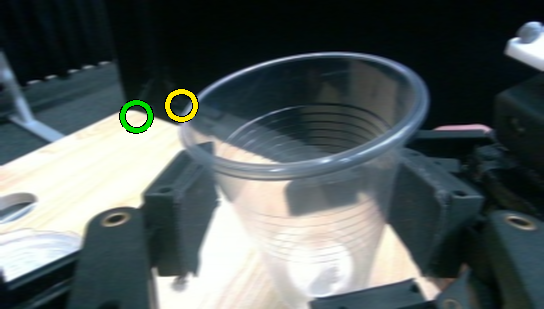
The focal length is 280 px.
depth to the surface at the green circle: 51 centimeters
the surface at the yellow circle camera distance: 139 centimeters
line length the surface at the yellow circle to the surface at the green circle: 91 centimeters
